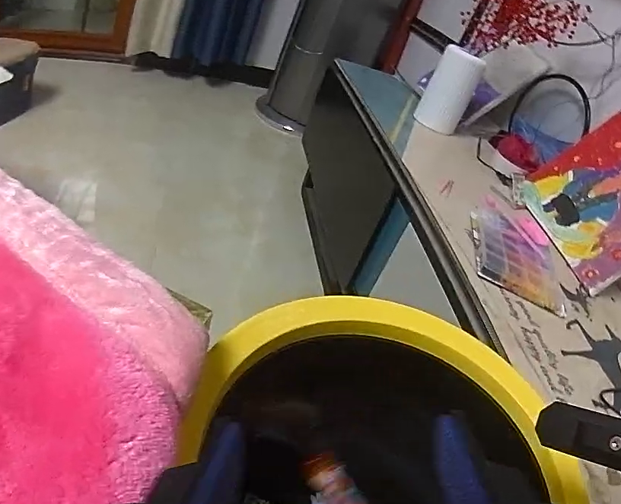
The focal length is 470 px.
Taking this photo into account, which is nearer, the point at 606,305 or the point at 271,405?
the point at 271,405

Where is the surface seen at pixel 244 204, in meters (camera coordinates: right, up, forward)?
(-0.190, 0.141, 1.348)

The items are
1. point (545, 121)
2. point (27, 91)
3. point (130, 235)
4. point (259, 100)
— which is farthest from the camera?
point (259, 100)

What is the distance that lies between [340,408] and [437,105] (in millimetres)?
815

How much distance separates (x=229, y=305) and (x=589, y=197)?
0.77 metres

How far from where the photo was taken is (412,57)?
68.03 inches

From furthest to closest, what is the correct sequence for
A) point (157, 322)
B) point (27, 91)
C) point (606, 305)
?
point (27, 91), point (606, 305), point (157, 322)

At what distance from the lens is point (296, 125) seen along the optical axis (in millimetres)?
1840

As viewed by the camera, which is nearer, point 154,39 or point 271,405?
point 271,405

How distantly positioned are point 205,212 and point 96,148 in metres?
0.46

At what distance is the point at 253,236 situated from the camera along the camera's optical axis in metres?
1.24

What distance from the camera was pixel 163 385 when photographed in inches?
7.23

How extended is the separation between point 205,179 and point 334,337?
3.768 feet

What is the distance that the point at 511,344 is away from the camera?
0.49m

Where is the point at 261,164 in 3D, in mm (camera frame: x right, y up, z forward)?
(-166, 298, 1567)

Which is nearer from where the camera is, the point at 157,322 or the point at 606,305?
the point at 157,322

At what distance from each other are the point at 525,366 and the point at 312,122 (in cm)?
104.4

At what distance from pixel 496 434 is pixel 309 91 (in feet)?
5.45

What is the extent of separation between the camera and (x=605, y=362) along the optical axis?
1.758 feet

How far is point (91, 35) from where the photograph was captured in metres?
1.98

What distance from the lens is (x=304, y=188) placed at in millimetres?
1444

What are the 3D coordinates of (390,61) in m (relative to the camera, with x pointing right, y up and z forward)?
(0.320, 0.797, 1.817)

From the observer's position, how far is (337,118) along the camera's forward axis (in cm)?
113.1
